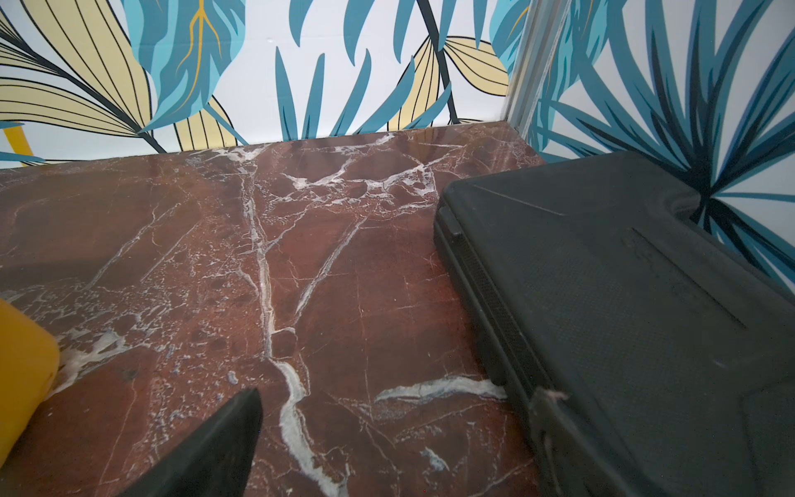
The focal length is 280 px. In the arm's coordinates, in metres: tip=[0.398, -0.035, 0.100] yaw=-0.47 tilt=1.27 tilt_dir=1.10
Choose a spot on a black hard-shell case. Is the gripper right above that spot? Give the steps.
Black hard-shell case: at (623, 301)
Where the gripper would land: (391, 463)
Error right in the image ≈ 0.123 m
Error up in the image ≈ 0.056 m
Image right, in the arm's axes = (cos(yaw), sin(yaw)) = (cos(-0.47), sin(-0.47)) = (0.892, -0.453)
Image up, in the arm's axes = (-sin(yaw), cos(yaw)) = (0.453, 0.892)
Move = error right × image right + error up × image up = 0.123 × (0.892, -0.453) + 0.056 × (0.453, 0.892) = (0.135, -0.006) m
Target = tip + move = (0.398, -0.035) + (0.135, -0.006) = (0.533, -0.041) m
Distance to move = √(0.135² + (-0.006)²) = 0.135 m
Lined up (within 0.02 m)? 0.135 ≥ 0.02, so no
